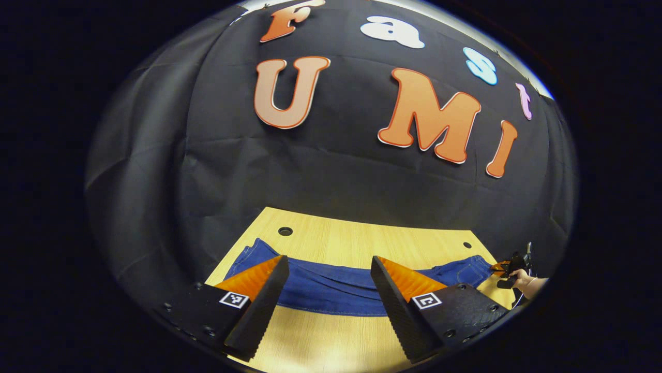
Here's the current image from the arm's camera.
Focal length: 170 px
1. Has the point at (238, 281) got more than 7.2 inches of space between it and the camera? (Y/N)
N
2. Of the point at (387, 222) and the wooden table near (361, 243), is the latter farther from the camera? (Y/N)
N
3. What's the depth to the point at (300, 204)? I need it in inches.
29.3
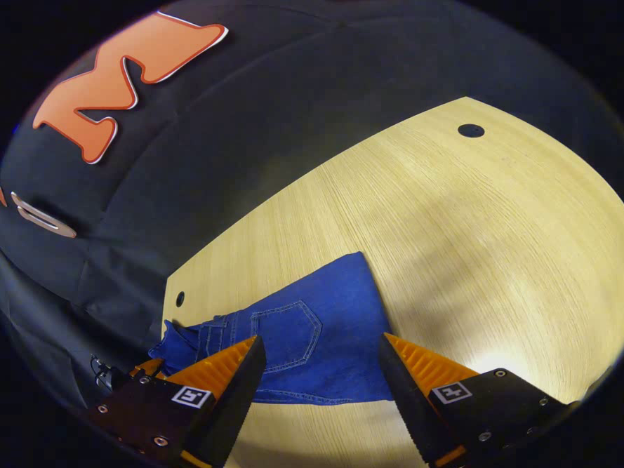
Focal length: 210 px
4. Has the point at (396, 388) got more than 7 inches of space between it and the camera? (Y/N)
N
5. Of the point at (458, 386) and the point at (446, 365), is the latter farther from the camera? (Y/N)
Y
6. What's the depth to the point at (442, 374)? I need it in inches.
2.6
